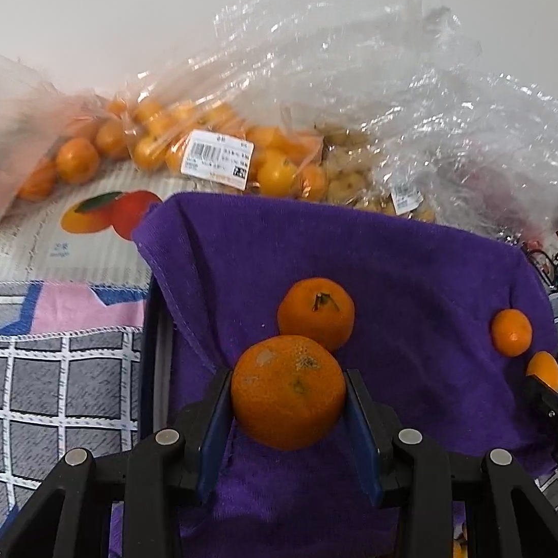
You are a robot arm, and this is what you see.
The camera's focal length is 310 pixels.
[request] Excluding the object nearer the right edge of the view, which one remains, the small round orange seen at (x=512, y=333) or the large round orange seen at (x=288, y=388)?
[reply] The large round orange.
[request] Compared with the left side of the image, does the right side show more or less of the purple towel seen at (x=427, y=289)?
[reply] More.
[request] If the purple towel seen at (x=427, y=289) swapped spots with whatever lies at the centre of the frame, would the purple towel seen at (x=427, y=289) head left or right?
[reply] Left.
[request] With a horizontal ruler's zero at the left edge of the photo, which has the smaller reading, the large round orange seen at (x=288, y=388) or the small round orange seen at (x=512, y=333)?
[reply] The large round orange.
